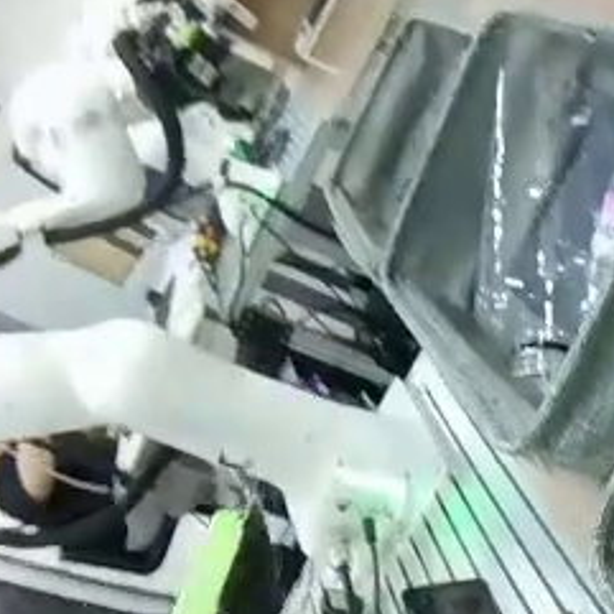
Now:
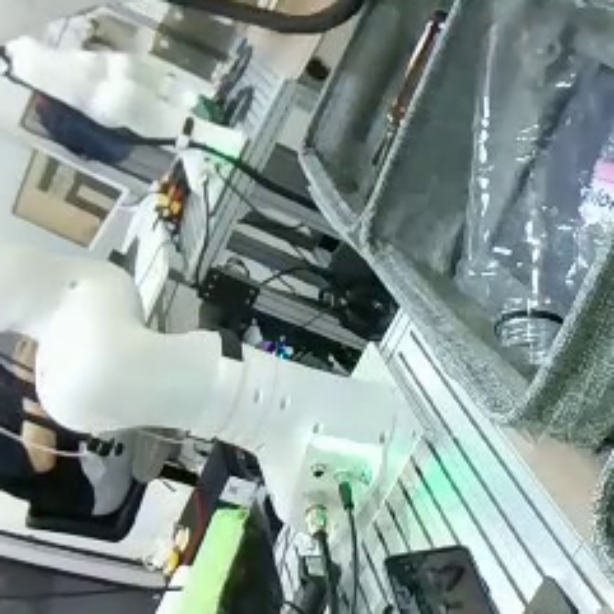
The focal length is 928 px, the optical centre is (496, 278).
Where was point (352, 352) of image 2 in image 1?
[381, 389]
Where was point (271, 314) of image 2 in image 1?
[306, 354]
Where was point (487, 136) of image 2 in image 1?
[502, 171]
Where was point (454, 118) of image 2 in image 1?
[472, 155]
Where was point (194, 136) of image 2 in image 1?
[230, 176]
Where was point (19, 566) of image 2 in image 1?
[51, 599]
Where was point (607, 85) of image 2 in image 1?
out of view
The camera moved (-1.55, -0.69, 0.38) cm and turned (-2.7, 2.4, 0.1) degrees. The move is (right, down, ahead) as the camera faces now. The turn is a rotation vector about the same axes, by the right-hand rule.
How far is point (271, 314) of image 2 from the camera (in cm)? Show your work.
In image 1: (306, 354)
Lens distortion: small
Without the rotation = (306, 354) rotated by (2.7, -2.4, -0.1) degrees = (266, 311)
Disparity in x = 266 − 271 = -5 px, too small to triangulate
Depth ≈ 250.8 cm
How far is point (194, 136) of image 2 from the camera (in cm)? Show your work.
In image 1: (230, 176)
Lens distortion: too large to triangulate
Depth ≈ 238.3 cm
